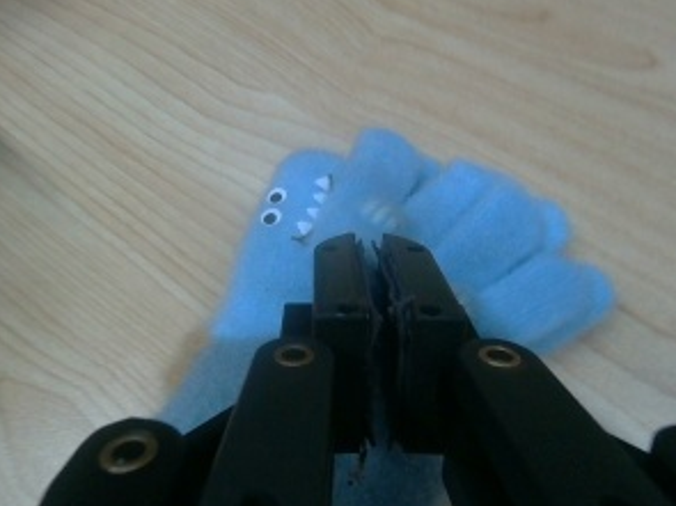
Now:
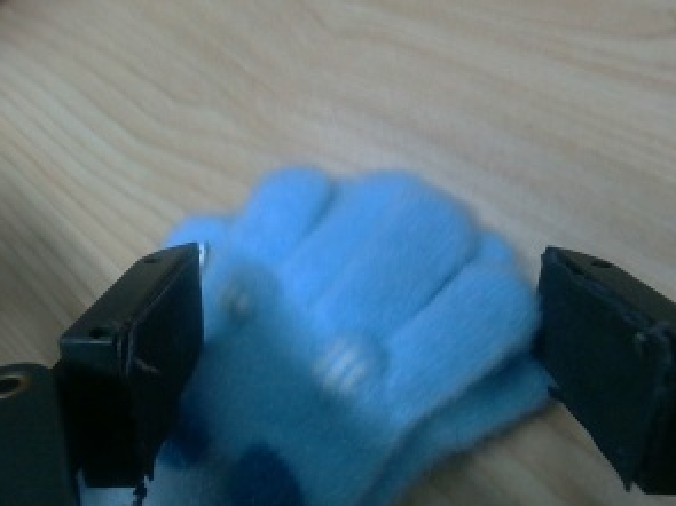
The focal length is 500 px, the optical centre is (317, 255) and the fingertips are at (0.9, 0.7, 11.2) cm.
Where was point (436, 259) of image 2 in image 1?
[519, 245]
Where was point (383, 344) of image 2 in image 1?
[477, 297]
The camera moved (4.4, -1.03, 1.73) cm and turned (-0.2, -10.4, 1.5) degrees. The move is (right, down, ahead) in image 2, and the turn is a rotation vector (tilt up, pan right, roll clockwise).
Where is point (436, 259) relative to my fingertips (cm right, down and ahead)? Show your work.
Same point in image 1: (519, 245)
Lens distortion: small
Corrected for the turn = (519, 245) rotated by (0.2, 10.4, -1.5) degrees = (634, 235)
Parallax in x = 634 - 436 = 198 px
Pixels from centre = 634 - 317 = 317 px
Depth = (focal length × move right - pixels from centre × move ahead) / parallax = (500 × 4.4 - 317 × 1.73) / 198 = (2200 - 548.41) / 198 = 1651.59 / 198 = 8.3 cm
Right of the camera = (x - centre x) × depth / focal length = (436 - 317) × 8.3 / 500 = 2.0 cm
Down from the camera = (y - centre y) × depth / focal length = (259 - 255) × 8.3 / 500 = 0.1 cm
Offset = (right, down, depth) - fingertips = (2.0, 0.1, 8.3) - (0.9, 0.7, 11.2) = (1.1, -0.6, -2.9) cm
Would closing now pinch that exact spot? maybe
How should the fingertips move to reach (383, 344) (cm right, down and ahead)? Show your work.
Same point in image 1: (477, 297)
Lens distortion: small
Corrected for the turn = (477, 297) rotated by (0.2, 10.4, -1.5) degrees = (586, 293)
Parallax in x = 586 - 383 = 203 px
Pixels from centre = 586 - 317 = 269 px
Depth = (focal length × move right - pixels from centre × move ahead) / parallax = (500 × 4.4 - 269 × 1.73) / 203 = (2200 - 465.37) / 203 = 1734.63 / 203 = 8.5 cm
Right of the camera = (x - centre x) × depth / focal length = (383 - 317) × 8.5 / 500 = 1.1 cm
Down from the camera = (y - centre y) × depth / focal length = (344 - 255) × 8.5 / 500 = 1.5 cm
Offset = (right, down, depth) - fingertips = (1.1, 1.5, 8.5) - (0.9, 0.7, 11.2) = (0.2, 0.8, -2.7) cm
Would closing now pinch that exact spot? maybe
